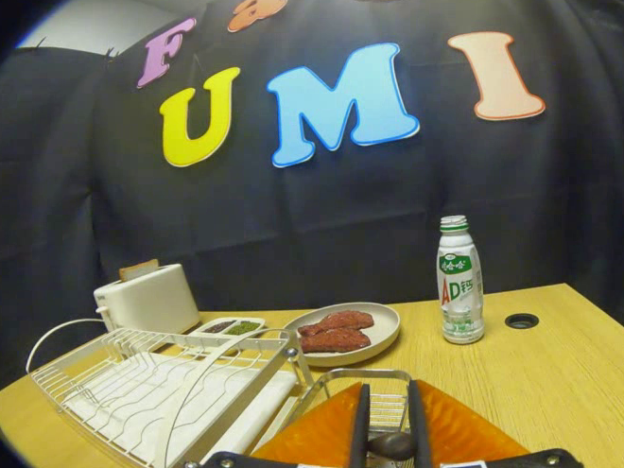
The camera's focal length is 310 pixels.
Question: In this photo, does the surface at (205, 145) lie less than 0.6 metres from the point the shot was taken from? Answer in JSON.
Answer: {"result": false}

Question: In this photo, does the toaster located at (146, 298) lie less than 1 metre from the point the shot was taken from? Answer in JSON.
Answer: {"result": true}

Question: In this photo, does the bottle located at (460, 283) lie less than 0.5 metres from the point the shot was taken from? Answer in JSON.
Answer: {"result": true}

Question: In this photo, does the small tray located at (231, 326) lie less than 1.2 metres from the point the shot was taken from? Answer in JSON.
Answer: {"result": true}

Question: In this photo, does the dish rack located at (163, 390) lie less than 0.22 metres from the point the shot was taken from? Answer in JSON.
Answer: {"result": false}

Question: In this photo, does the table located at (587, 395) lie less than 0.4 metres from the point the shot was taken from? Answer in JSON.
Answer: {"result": true}

